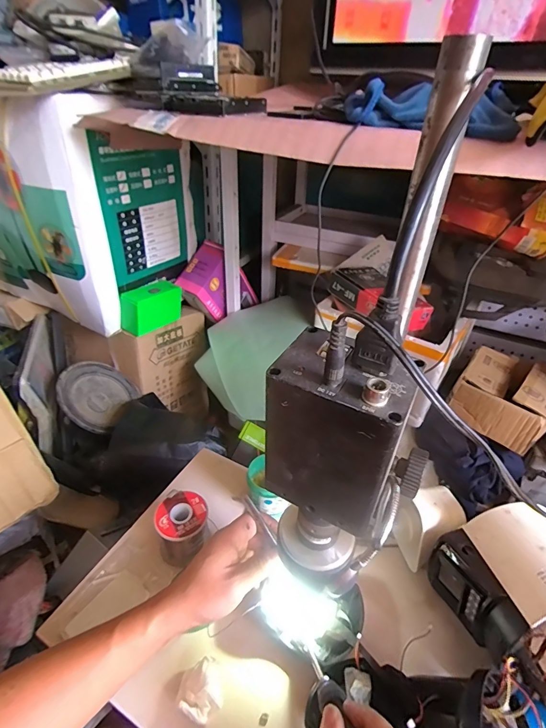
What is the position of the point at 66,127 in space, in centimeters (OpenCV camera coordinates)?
(-35.8, -41.0, 64.4)

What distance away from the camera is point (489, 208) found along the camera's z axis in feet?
2.747

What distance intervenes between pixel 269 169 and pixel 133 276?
475 mm

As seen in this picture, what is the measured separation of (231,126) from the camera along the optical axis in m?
0.571

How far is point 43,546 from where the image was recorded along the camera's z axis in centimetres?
82.5

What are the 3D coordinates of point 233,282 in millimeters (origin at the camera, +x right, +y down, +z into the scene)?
(-109, -226, 1027)

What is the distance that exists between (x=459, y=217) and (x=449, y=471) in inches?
23.60

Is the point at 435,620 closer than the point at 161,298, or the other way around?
the point at 435,620

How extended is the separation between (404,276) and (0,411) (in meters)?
0.754

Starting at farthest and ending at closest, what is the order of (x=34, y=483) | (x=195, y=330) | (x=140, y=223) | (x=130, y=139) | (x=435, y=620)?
(x=195, y=330), (x=140, y=223), (x=130, y=139), (x=34, y=483), (x=435, y=620)

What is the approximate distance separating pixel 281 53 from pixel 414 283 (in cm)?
120.5

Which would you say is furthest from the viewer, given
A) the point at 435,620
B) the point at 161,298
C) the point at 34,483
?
the point at 161,298

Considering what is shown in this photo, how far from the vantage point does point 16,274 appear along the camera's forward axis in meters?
0.968

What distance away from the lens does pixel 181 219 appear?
949 mm

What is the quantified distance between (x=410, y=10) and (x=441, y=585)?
1.071 metres

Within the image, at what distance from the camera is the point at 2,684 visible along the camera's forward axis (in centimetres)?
31.0

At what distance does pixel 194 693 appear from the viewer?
35.2 centimetres

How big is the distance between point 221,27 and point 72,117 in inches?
25.61

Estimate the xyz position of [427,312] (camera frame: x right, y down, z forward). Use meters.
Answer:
(0.352, -0.117, 0.848)

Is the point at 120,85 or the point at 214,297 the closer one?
the point at 120,85

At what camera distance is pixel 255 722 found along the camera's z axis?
0.352 metres

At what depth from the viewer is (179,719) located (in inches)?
13.79

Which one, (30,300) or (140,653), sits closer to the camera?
(140,653)
